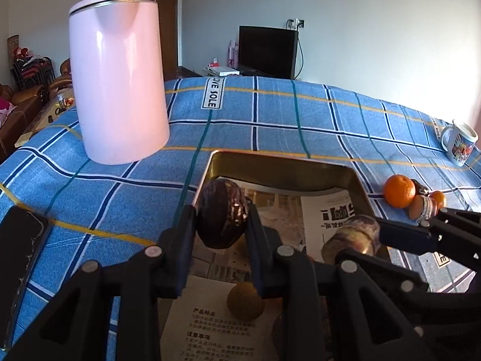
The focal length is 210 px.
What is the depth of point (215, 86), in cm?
38.6
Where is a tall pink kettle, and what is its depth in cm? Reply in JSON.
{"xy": [117, 76], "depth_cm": 20.7}
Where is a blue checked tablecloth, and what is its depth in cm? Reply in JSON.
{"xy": [295, 114], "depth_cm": 35.9}
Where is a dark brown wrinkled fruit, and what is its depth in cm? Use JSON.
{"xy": [223, 218], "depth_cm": 9.8}
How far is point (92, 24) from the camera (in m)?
0.163
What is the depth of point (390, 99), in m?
0.966
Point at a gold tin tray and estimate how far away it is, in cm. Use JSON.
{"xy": [282, 164], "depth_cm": 20.3}
